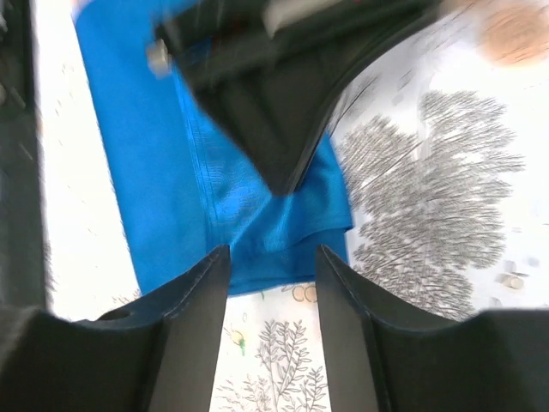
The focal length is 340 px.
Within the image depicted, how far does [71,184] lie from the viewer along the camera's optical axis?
27.8cm

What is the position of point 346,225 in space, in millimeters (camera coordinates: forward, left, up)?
(172, -36, -8)

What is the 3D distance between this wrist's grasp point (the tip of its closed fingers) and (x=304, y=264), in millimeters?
40

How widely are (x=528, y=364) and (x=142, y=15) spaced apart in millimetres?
284

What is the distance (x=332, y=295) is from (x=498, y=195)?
0.108 metres

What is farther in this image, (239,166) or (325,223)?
(239,166)

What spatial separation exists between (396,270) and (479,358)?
0.147 metres

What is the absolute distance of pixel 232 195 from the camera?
20.7 cm

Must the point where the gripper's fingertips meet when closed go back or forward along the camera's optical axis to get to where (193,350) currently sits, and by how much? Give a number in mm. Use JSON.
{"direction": "back", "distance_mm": 63}

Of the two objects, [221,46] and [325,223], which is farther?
[325,223]

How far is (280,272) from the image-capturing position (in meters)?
0.190

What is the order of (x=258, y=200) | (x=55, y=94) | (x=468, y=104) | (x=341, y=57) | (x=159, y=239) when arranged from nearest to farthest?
(x=341, y=57) < (x=468, y=104) < (x=258, y=200) < (x=159, y=239) < (x=55, y=94)

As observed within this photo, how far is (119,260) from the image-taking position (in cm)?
25.4

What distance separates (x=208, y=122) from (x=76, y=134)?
0.136 metres

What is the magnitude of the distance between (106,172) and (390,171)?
21.0 cm

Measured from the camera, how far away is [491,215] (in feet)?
0.524

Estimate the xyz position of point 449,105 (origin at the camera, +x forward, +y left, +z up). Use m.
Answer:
(0.168, -0.088, 0.053)

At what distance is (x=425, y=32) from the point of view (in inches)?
6.84

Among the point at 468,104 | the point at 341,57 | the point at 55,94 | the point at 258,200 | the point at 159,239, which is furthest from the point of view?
the point at 55,94

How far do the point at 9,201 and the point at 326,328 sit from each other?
0.334m

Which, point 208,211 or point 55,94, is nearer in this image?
point 208,211

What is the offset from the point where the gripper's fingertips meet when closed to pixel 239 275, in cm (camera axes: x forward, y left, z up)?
(4.6, 1.9, -1.9)

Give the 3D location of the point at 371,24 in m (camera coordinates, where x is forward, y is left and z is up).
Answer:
(0.102, -0.029, 0.057)

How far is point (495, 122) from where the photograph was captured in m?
0.160

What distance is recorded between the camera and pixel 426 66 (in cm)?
17.3

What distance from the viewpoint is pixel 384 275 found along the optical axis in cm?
17.8

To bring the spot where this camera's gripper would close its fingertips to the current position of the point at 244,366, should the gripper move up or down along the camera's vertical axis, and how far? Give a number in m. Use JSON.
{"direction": "down", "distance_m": 0.079}
